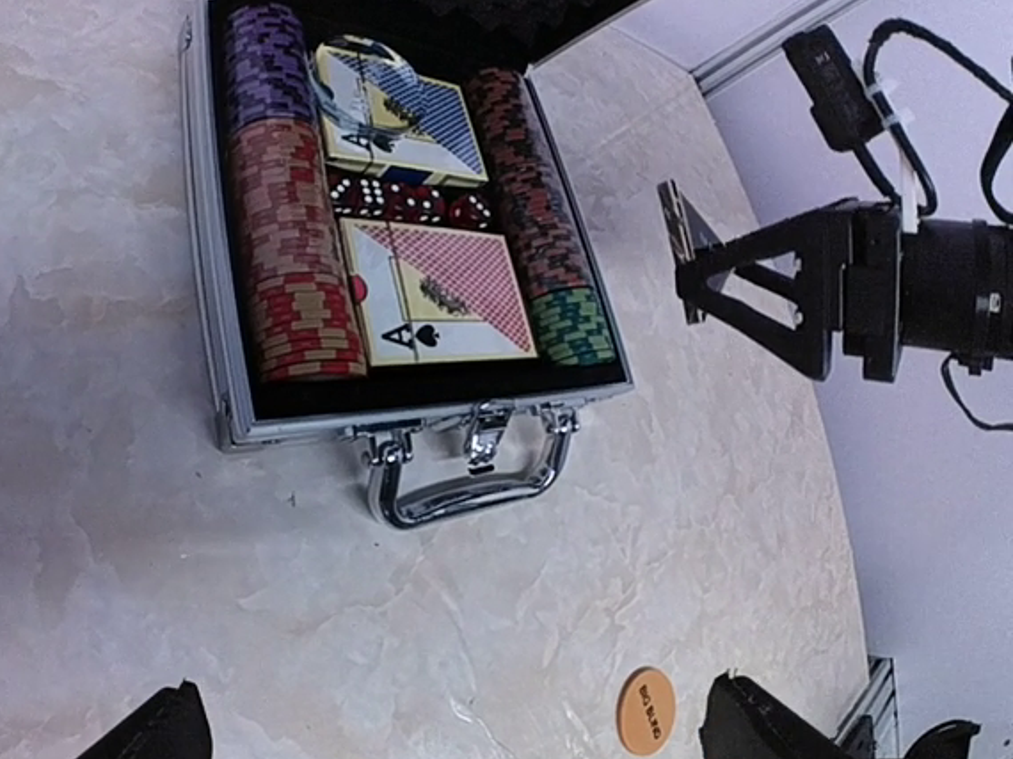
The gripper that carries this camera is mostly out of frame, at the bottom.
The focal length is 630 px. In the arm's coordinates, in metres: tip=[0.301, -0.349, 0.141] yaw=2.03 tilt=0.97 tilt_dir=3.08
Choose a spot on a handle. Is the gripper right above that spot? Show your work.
Handle: pixel (462, 496)
Going straight down, the gripper lands at: (227, 672)
Gap right in the picture ~ 0.094 m
Gap up in the picture ~ 0.072 m
Picture right, in the arm's axes = (cos(yaw), sin(yaw)) = (cos(2.03), sin(2.03)) = (-0.443, 0.896)
Picture up, in the arm's axes = (-sin(yaw), cos(yaw)) = (-0.896, -0.443)
Move = gap right * picture right + gap up * picture up = 0.094 * (-0.443, 0.896) + 0.072 * (-0.896, -0.443) = (-0.106, 0.052) m
New position = tip + move = (0.301, -0.349) + (-0.106, 0.052) = (0.195, -0.297) m
Distance to move = sqrt((-0.106)**2 + 0.052**2) = 0.118 m
Lined up (within 0.02 m)? 0.118 >= 0.02, so no
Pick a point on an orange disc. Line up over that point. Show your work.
Orange disc: pixel (647, 704)
Going straight down, the gripper lands at: (227, 672)
Gap right in the picture ~ 0.222 m
Gap up in the picture ~ -0.032 m
Picture right, in the arm's axes = (cos(yaw), sin(yaw)) = (cos(2.03), sin(2.03)) = (-0.443, 0.896)
Picture up, in the arm's axes = (-sin(yaw), cos(yaw)) = (-0.896, -0.443)
Move = gap right * picture right + gap up * picture up = 0.222 * (-0.443, 0.896) + (-0.032) * (-0.896, -0.443) = (-0.070, 0.213) m
New position = tip + move = (0.301, -0.349) + (-0.070, 0.213) = (0.231, -0.136) m
Distance to move = sqrt((-0.070)**2 + 0.213**2) = 0.224 m
Lined up to begin with (within 0.02 m)? 0.224 >= 0.02, so no
